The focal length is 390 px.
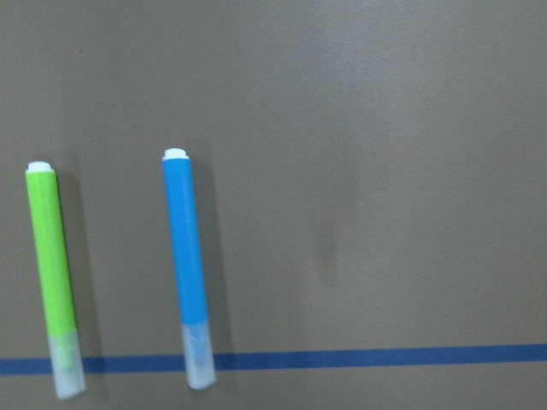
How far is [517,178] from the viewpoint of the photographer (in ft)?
0.742

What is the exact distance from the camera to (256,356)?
23.5cm

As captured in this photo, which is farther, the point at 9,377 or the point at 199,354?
the point at 9,377

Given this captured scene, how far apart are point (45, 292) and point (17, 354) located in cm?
4.9

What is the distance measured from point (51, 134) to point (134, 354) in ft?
0.481

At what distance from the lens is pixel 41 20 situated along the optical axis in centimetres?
24.8

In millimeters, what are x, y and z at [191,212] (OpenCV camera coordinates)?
(-46, 5, 223)

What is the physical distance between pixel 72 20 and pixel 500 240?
0.292m

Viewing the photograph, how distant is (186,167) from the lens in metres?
0.224

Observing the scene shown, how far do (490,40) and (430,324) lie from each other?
0.169 metres

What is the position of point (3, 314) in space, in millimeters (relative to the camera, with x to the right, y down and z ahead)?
(-170, 70, 247)

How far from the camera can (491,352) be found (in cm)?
22.6

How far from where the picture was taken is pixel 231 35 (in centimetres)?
24.0

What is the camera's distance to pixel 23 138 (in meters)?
0.248

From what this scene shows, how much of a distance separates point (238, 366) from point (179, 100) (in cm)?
16.5

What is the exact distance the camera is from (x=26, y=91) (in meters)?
0.249

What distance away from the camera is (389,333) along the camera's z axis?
230mm

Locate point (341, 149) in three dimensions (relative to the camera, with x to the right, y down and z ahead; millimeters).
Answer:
(40, -32, 234)
